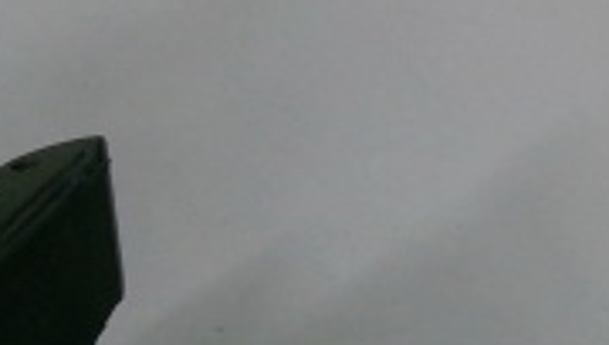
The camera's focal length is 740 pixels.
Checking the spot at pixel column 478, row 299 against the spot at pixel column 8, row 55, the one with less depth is the spot at pixel column 478, row 299.
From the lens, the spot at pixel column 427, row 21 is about 16.3 centimeters away.
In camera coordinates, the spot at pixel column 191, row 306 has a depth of 13.1 centimeters.
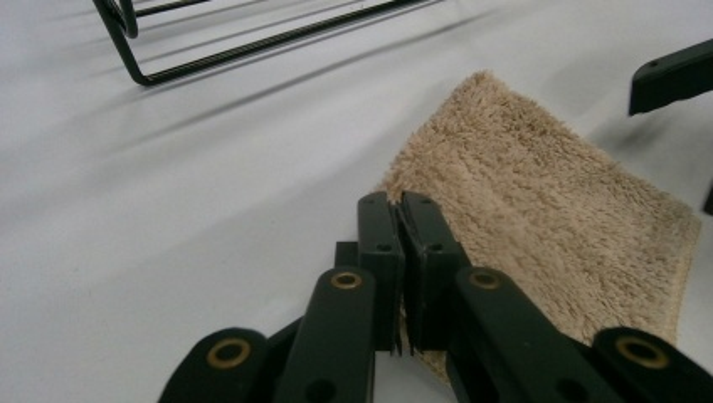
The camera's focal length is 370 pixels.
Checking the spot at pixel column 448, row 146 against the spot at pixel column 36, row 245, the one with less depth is the spot at pixel column 36, row 245.
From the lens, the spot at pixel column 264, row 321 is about 12.2 centimeters away.
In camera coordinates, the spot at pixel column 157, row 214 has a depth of 13.0 centimeters.
